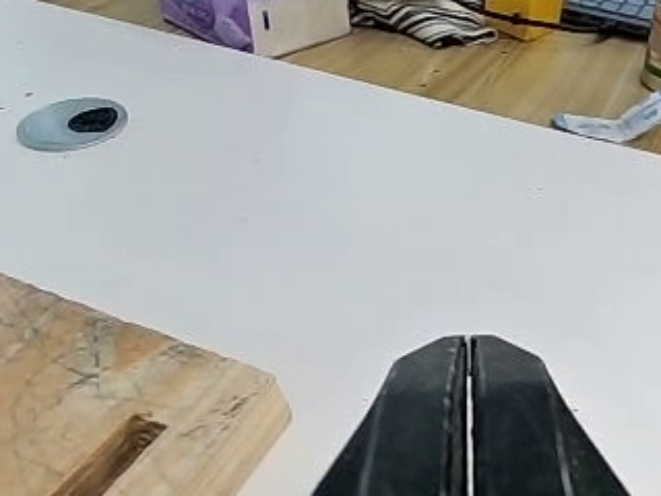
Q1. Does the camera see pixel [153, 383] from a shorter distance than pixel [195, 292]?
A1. yep

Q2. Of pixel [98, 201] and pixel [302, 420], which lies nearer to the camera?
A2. Comparing pixel [98, 201] and pixel [302, 420], the smaller distance from the camera belongs to pixel [302, 420].

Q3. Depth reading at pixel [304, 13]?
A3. From where the picture was taken, pixel [304, 13] is about 0.52 meters away.

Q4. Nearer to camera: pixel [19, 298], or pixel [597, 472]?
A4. Between pixel [19, 298] and pixel [597, 472], the one more in the foreground is pixel [597, 472].

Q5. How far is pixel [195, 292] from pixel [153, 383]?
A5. The distance of pixel [195, 292] from pixel [153, 383] is about 0.08 meters.

